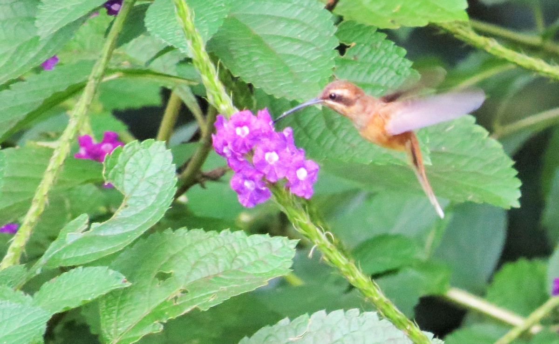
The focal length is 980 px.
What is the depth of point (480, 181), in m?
0.475
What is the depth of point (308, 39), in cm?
40.4
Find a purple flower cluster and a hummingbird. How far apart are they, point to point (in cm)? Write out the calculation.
Purple flower cluster: pixel (262, 157), depth: about 37.5 cm
Hummingbird: pixel (396, 118), depth: about 43.1 cm
Offset in the image plane: about 6.0 cm
Depth offset = 43.1 - 37.5 = 5.6 cm
Total distance = sqrt(offset in the image plane^2 + depth offset^2) = sqrt(6.0^2 + 5.6^2) = 8.2 cm
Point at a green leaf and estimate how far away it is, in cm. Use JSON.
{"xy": [446, 174], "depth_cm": 47.9}
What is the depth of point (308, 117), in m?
0.447
